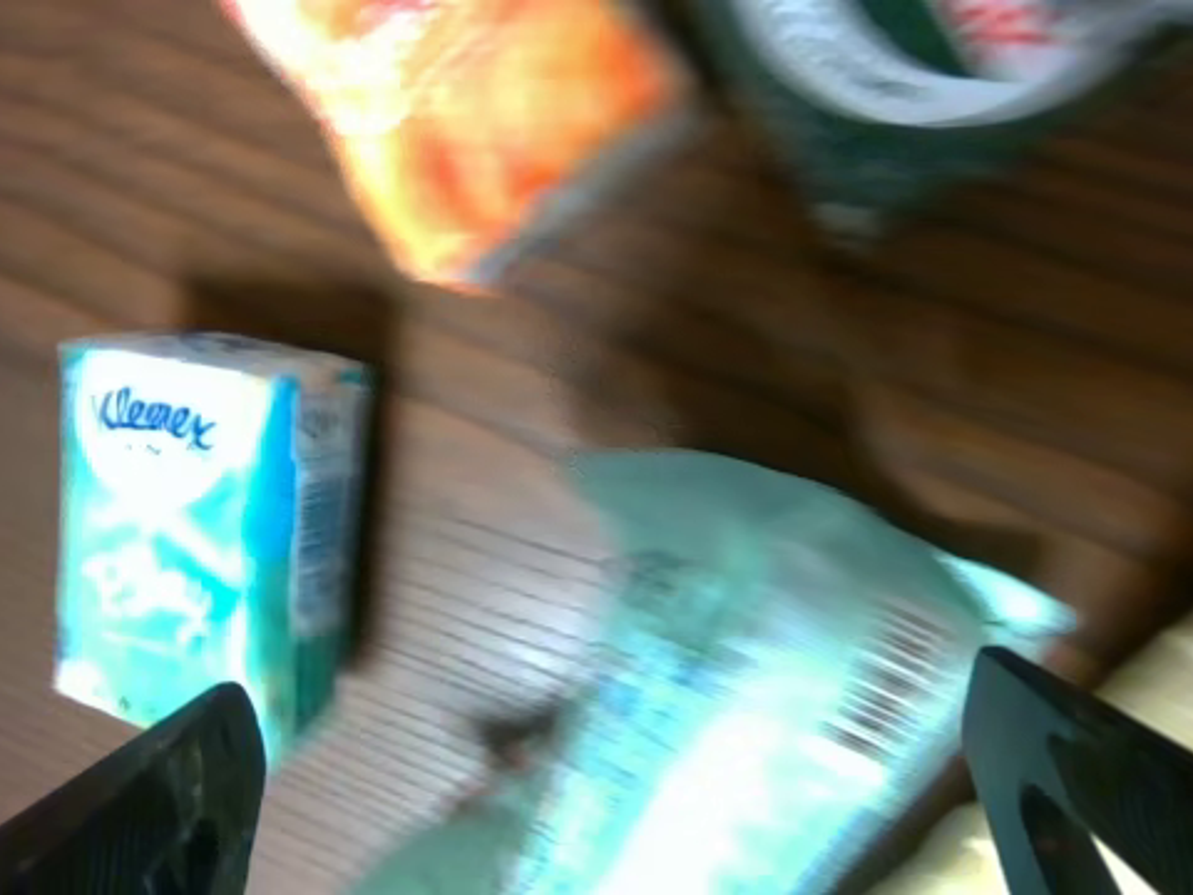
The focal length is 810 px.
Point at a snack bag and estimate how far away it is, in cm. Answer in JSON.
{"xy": [485, 100], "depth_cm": 11.8}
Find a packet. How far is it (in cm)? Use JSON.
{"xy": [214, 421], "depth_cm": 13.8}
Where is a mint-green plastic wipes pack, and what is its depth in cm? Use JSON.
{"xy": [756, 729], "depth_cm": 11.8}
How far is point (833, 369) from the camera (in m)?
0.142
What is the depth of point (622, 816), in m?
0.120
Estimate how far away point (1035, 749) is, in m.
0.076
